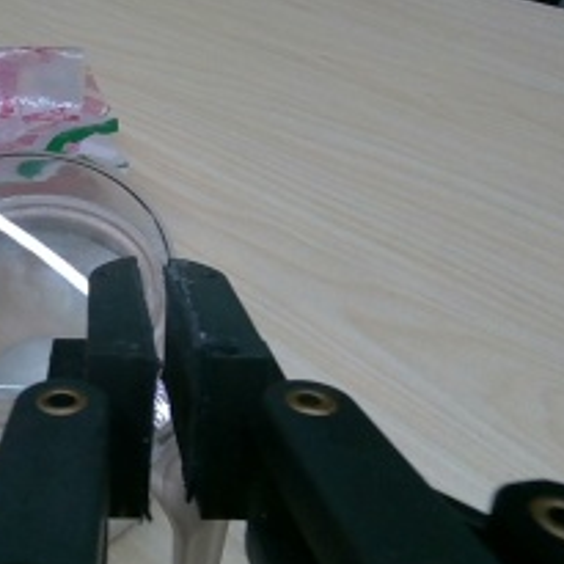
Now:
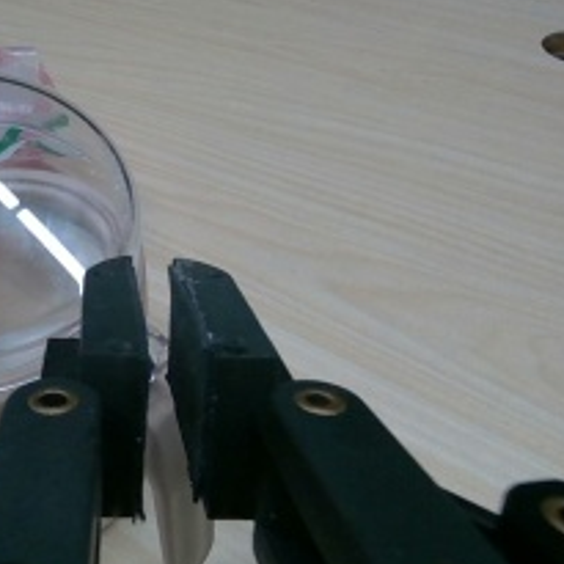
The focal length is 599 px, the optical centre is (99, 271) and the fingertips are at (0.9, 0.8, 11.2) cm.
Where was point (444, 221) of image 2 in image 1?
[472, 262]
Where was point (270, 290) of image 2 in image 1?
[293, 316]
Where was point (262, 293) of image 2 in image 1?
[283, 317]
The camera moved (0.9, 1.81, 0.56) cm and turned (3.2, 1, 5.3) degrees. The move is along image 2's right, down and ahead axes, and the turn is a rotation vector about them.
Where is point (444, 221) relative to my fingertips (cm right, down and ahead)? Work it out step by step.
Match in image 1: (472, 262)
Lens distortion: small
Without the rotation = (472, 262) rotated by (-3.2, -1, -5.3) degrees = (456, 262)
Disparity in y = 262 - 221 = 41 px
Pixels from centre = 262 - 271 = -9 px
Depth = (focal length · move down - pixels from centre · move ahead) / disparity = (599 · 1.81 - (-9) · 0.56) / 41 = (1084.19 - (-5.04)) / 41 = 1089.23 / 41 = 26.6 cm
Right of the camera ≈ 15.5 cm
Down from the camera ≈ -2.2 cm
From the fingertips = (right, down, depth) - fingertips = (15.5, -2.2, 26.6) - (0.9, 0.8, 11.2) = (14.6, -3.0, 15.4) cm
Would the fingertips close on that exact spot? no
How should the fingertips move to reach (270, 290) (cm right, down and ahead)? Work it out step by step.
Match in image 1: (293, 316)
Lens distortion: small
Without the rotation = (293, 316) rotated by (-3.2, -1, -5.3) degrees = (287, 332)
Disparity in y = 332 - 290 = 42 px
Pixels from centre = 332 - 271 = 61 px
Depth = (focal length · move down - pixels from centre · move ahead) / disparity = (599 · 1.81 - 61 · 0.56) / 42 = (1084.19 - 34.16) / 42 = 1050.03 / 42 = 25.0 cm
Right of the camera = (x - centre x) · depth / focal length = (270 - 99) · 25.0 / 599 = 7.1 cm
Down from the camera = (y - centre y) · depth / focal length = (290 - 271) · 25.0 / 599 = 0.8 cm
From the fingertips = (right, down, depth) - fingertips = (7.1, 0.8, 25.0) - (0.9, 0.8, 11.2) = (6.2, 0.0, 13.8) cm
Would the fingertips close on that exact spot? no
